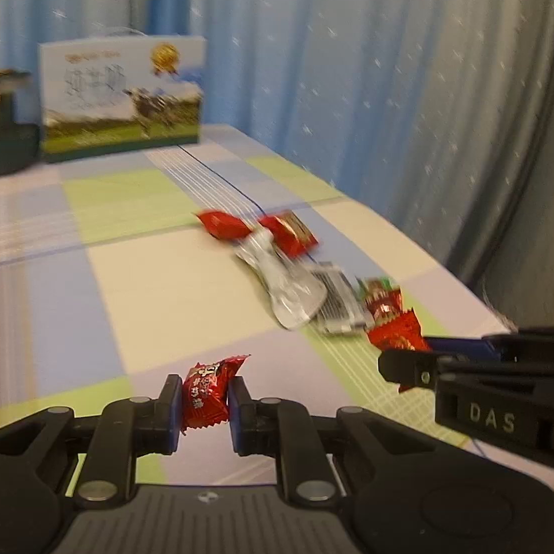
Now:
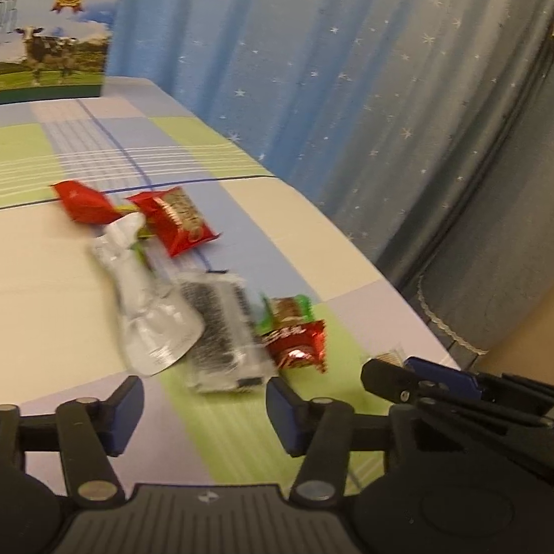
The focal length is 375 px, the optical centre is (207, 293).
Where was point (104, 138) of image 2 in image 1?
[216, 178]
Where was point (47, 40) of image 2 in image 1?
[151, 99]
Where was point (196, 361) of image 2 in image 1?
[323, 315]
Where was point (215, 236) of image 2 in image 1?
[317, 242]
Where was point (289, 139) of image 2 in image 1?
[353, 165]
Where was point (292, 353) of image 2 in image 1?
[382, 308]
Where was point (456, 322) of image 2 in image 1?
[520, 317]
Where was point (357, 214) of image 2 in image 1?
[420, 227]
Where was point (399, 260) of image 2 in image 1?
[464, 265]
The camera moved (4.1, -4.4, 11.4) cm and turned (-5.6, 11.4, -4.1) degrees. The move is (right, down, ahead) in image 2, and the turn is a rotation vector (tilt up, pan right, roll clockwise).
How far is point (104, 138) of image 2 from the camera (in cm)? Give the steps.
Same point in image 1: (216, 178)
Lens distortion: too large to triangulate
Depth ≈ 38.7 cm
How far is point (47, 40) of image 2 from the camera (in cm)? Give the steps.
Same point in image 1: (151, 99)
Lens distortion: too large to triangulate
Depth ≈ 38.2 cm
